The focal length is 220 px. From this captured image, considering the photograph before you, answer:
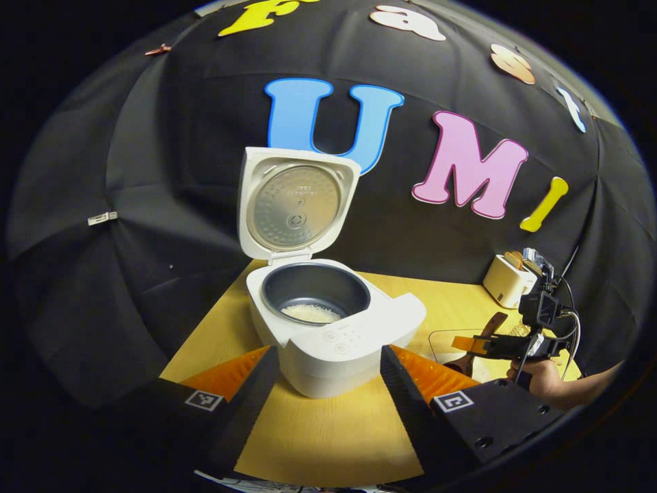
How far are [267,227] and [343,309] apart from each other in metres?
0.269

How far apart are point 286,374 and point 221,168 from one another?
22.60 inches

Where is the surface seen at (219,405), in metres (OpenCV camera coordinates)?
(-0.046, 0.073, 0.059)

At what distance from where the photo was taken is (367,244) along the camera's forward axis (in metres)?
0.664

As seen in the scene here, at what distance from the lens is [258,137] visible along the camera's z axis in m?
0.471

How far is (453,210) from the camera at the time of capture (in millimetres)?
569

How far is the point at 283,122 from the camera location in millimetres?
448

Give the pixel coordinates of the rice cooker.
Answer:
(332, 322)

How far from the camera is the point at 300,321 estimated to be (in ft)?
0.990

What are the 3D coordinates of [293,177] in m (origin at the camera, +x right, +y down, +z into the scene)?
(-0.063, -0.142, 0.372)

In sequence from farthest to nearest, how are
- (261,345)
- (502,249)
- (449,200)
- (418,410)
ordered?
(502,249) > (449,200) > (261,345) > (418,410)

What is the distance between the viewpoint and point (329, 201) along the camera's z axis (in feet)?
1.490

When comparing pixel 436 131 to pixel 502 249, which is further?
pixel 502 249

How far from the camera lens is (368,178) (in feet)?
1.754

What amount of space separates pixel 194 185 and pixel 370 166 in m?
0.505

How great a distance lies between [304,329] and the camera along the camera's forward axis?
29.3 cm

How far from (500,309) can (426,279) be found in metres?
0.335

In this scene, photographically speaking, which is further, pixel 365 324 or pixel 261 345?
pixel 261 345
